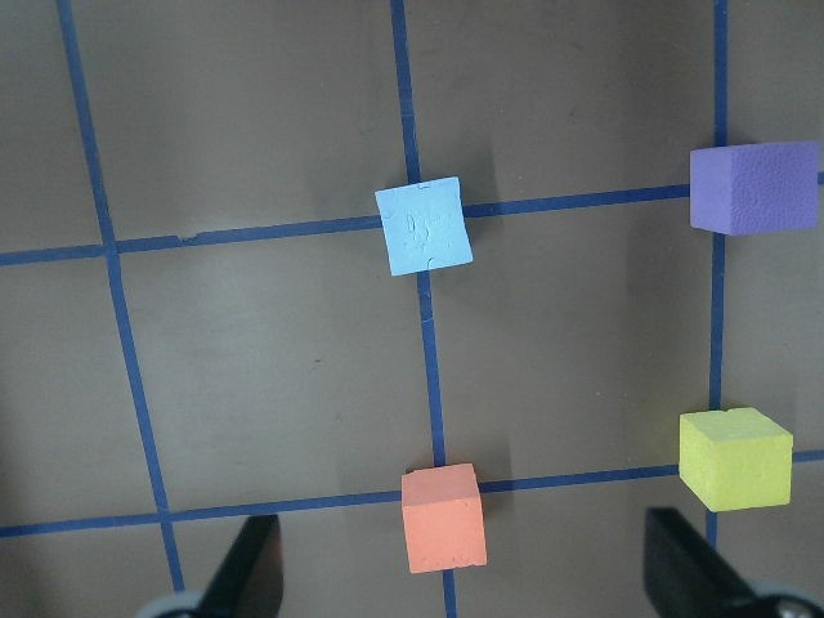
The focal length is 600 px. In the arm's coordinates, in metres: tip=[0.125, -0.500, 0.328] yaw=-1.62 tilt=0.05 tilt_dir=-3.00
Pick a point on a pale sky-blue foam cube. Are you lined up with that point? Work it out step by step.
Pale sky-blue foam cube: at (421, 215)
Going straight down, the gripper lands at: (426, 315)
Offset right in the picture: about -0.003 m
Offset up in the picture: about 0.081 m
Picture right, in the arm's axes = (cos(yaw), sin(yaw)) = (cos(-1.62), sin(-1.62)) = (-0.049, -0.999)
Picture up, in the arm's axes = (-sin(yaw), cos(yaw)) = (0.999, -0.049)
Move = offset right * picture right + offset up * picture up = -0.003 * (-0.049, -0.999) + 0.081 * (0.999, -0.049) = (0.081, -0.001) m
New position = tip + move = (0.125, -0.500) + (0.081, -0.001) = (0.206, -0.501) m
Distance to move = sqrt(0.081^2 + (-0.001)^2) = 0.081 m
Lined up (within 0.02 m)? 0.081 >= 0.02, so no
